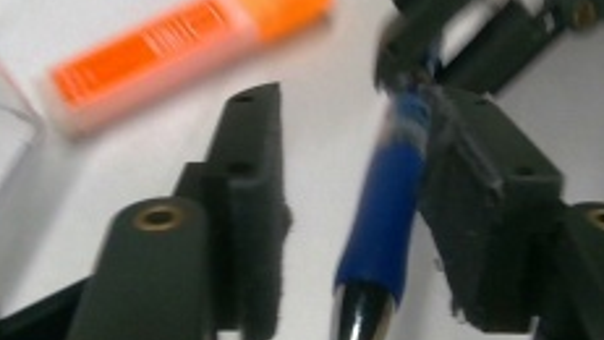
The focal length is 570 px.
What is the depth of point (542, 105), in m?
0.223
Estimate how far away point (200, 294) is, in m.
0.066
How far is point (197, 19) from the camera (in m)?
0.209
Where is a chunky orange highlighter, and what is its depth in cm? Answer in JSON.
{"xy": [189, 37], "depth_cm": 20.6}
